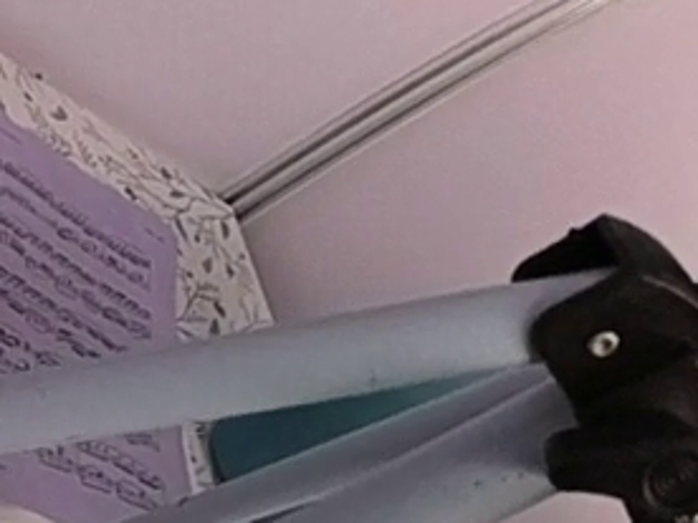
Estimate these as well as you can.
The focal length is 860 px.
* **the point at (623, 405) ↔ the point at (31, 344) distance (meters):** 0.42
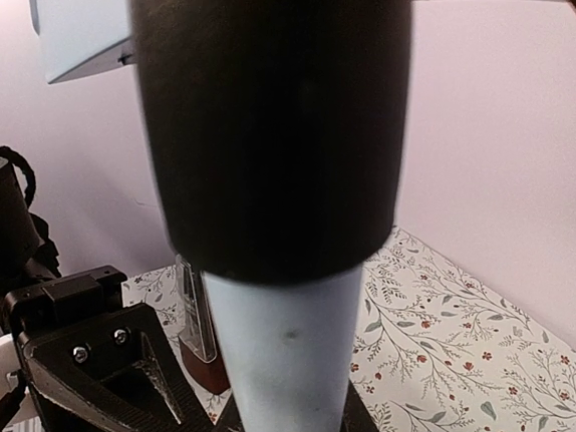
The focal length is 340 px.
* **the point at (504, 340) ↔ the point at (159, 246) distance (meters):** 0.71
